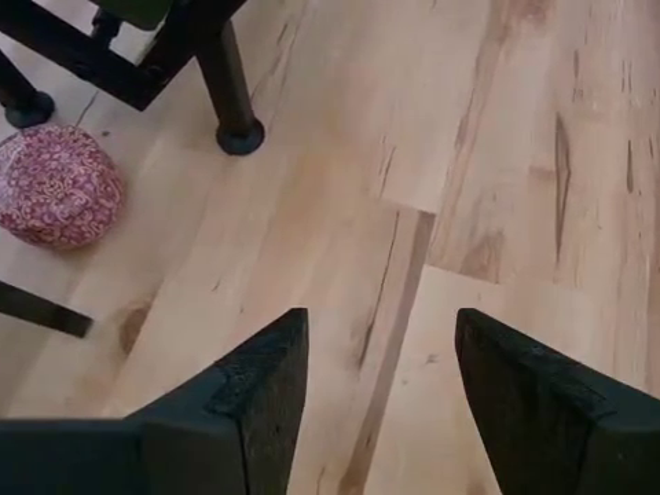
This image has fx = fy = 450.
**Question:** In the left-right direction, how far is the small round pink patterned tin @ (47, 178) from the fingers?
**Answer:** 15.7 cm to the left

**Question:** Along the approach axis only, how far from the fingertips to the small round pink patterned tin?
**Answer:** 11.9 cm

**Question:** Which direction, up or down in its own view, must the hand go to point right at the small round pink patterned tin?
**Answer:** Up

